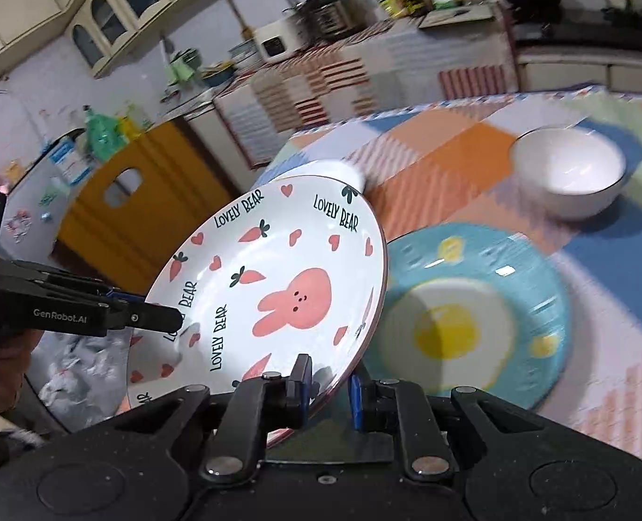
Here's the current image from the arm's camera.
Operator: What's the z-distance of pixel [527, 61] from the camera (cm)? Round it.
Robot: 92 cm.
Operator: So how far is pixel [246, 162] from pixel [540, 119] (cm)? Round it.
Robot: 163 cm.
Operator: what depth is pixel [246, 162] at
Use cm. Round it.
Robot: 183 cm.
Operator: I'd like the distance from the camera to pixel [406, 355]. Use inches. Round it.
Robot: 11 in.
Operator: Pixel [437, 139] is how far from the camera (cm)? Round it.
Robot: 48 cm.
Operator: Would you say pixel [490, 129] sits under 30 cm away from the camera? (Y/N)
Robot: N.
